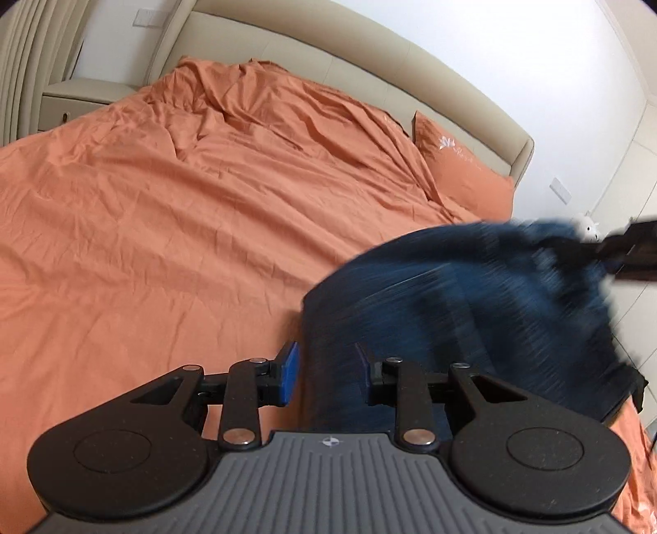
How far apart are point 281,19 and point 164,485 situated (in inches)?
51.30

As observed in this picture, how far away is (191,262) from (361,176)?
23.83 inches

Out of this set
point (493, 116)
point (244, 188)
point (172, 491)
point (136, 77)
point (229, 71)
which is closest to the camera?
point (172, 491)

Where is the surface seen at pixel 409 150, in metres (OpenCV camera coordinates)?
(0.262, -0.409, 0.921)

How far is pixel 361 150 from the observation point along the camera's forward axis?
0.85 m

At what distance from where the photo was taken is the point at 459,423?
0.08 metres

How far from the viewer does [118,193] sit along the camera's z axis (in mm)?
278

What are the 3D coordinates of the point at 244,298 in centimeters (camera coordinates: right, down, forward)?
(-7.9, 2.2, 28.0)

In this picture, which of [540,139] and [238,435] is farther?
[540,139]

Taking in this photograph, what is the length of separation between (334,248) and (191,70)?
2.592 ft

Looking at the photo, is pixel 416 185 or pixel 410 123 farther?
pixel 410 123

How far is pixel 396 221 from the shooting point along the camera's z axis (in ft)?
2.14

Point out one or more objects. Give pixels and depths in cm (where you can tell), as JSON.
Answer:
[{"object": "orange duvet", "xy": [185, 214], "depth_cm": 30.7}, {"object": "nightstand", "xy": [78, 99]}, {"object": "orange pillow", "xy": [460, 164], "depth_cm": 109.7}, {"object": "beige headboard", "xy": [370, 54], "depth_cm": 97.9}, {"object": "white plush toy", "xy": [589, 230], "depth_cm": 130.9}]

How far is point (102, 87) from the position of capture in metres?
0.79

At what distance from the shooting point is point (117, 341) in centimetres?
18.0

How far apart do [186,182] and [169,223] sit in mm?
92

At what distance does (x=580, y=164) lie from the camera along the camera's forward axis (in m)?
1.46

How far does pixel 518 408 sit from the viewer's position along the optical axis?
0.06 m
